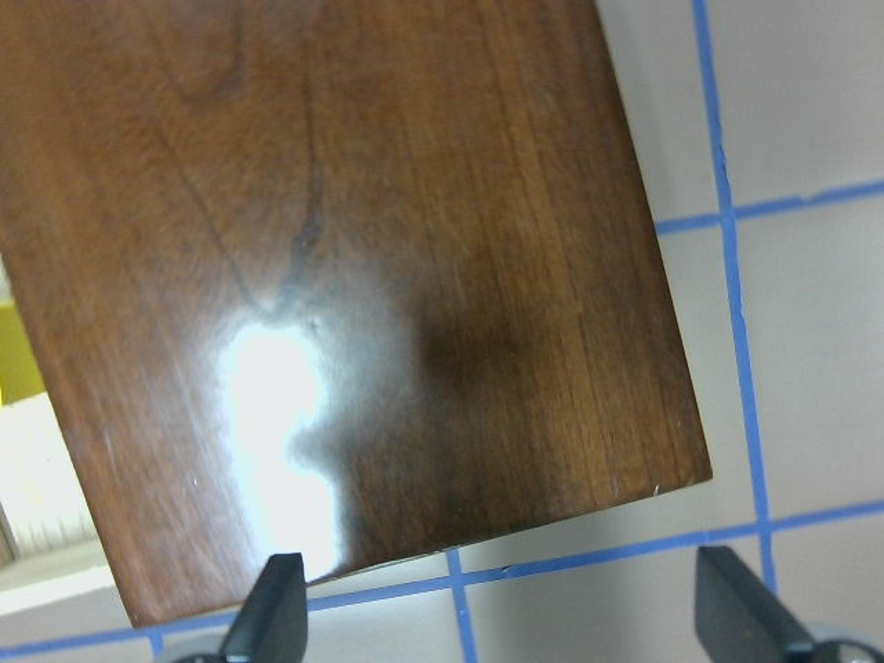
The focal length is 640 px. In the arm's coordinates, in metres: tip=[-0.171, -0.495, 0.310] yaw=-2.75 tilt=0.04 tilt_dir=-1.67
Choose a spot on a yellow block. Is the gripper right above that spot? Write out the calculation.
Yellow block: at (17, 376)
Where the gripper would land: (471, 446)
Offset right in the picture ≈ -0.222 m
Offset up in the picture ≈ 0.029 m
Picture right, in the arm's axes = (cos(yaw), sin(yaw)) = (cos(-2.75), sin(-2.75)) = (-0.924, -0.382)
Picture up, in the arm's axes = (-sin(yaw), cos(yaw)) = (0.382, -0.924)
Move = offset right × picture right + offset up × picture up = -0.222 × (-0.924, -0.382) + 0.029 × (0.382, -0.924) = (0.216, 0.058) m
New position = tip + move = (-0.171, -0.495) + (0.216, 0.058) = (0.045, -0.437) m
Distance to move = √(0.216² + 0.058²) = 0.224 m
Lined up (within 0.02 m)? 0.224 ≥ 0.02, so no
